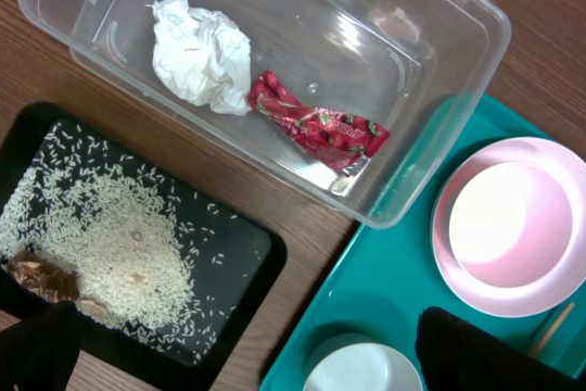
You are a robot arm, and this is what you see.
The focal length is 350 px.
Determine whether the gripper is lined up with the white napkin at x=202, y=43 to a tolerance of 40 millimetres. Reply YES or NO.
=> NO
Is the black tray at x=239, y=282 on the left or right of the gripper as seen in the photo? Reply in plain English.
=> Hmm, left.
In image terms, is the red wrapper left of the end effector? Reply YES or NO.
=> NO
Which way is the bowl at x=354, y=364 from the fingertips, left or right, and how far? I need it in millimetres. Reply in plain English.
=> Something like 111 millimetres to the right.
Project the fingertip-to-bowl at x=354, y=364 vector onto the approach axis: how long is it? I need it in millimetres. Reply in plain English.
=> Estimated 187 millimetres.
